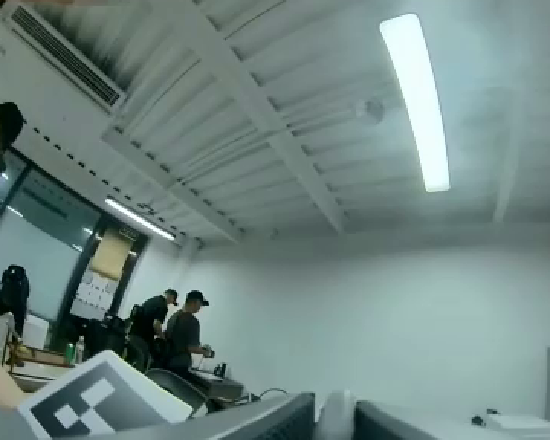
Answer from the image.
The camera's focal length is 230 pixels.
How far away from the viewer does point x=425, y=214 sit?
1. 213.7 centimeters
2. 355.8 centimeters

1.

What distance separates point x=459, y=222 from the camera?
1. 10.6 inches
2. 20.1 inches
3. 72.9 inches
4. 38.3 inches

3.

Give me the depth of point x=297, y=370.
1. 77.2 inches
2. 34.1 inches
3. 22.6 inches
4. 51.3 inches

1.

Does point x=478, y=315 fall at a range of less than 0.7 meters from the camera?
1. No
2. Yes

1.

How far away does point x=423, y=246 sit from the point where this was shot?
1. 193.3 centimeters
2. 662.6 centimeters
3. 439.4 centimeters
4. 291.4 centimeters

1.

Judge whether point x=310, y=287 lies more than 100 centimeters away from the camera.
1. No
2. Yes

2.

